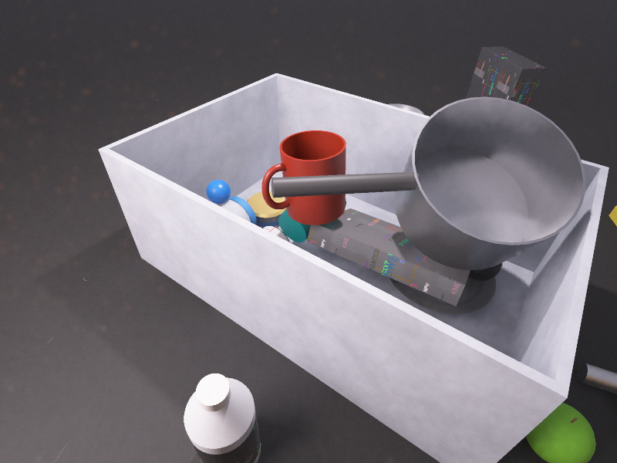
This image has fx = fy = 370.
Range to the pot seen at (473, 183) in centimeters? 55.3 cm
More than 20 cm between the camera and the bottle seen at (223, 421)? Yes
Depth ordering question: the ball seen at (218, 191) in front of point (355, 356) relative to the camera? No
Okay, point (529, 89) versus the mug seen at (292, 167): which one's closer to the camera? The mug seen at (292, 167)
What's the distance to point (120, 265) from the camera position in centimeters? 65.8 cm
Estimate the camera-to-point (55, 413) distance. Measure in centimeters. 46.8 cm
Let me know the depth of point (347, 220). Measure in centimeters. 60.5 cm
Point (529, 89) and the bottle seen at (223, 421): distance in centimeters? 96.4 cm
